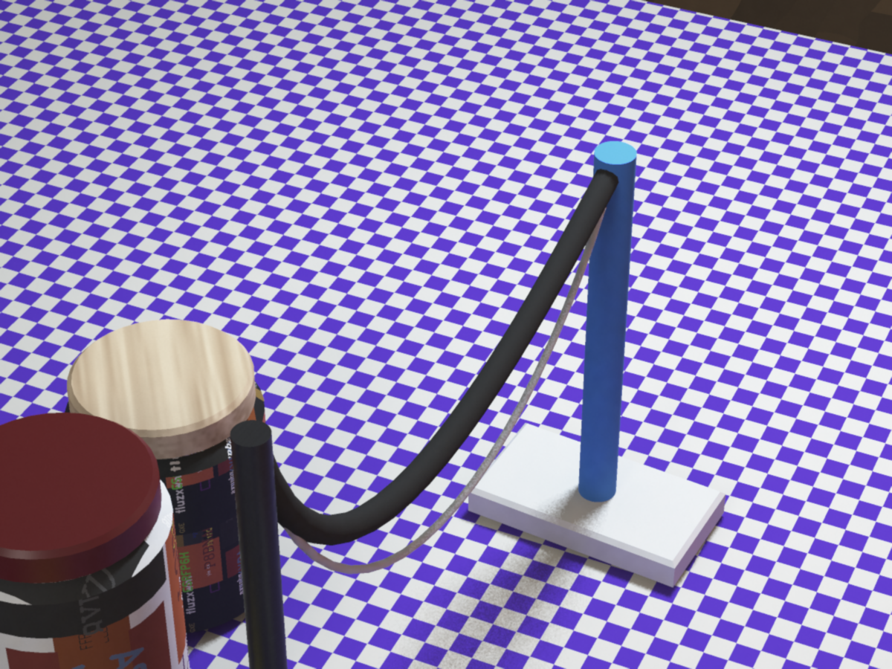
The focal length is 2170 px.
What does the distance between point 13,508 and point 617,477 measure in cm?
30.9

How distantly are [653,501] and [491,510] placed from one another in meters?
0.070

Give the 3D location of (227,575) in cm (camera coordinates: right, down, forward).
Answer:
(-8.9, 9.8, 88.2)

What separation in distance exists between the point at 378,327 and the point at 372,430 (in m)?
0.078

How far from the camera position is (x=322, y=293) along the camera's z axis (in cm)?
108.7

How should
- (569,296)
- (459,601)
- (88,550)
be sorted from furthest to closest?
(459,601), (569,296), (88,550)

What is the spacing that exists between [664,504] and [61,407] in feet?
0.946

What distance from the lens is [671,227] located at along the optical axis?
3.715ft

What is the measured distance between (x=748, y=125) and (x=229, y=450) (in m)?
0.471

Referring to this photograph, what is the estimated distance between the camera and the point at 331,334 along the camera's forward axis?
1.061 metres

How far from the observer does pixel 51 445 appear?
766 mm

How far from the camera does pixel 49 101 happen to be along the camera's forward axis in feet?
4.043

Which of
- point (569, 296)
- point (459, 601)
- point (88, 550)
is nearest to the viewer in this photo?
point (88, 550)

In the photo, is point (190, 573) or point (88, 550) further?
point (190, 573)

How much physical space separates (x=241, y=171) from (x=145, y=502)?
45.6 cm

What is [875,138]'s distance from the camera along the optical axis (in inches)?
47.23

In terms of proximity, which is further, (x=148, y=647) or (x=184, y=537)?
(x=184, y=537)

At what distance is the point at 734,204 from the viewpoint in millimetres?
1149

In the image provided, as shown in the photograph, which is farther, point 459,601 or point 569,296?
point 459,601

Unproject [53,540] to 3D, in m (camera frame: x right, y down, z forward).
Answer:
(-0.132, 0.069, 0.728)

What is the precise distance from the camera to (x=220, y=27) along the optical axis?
1.298m

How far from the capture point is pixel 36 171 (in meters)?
1.175

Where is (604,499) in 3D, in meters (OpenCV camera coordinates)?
(0.069, 0.072, 0.941)
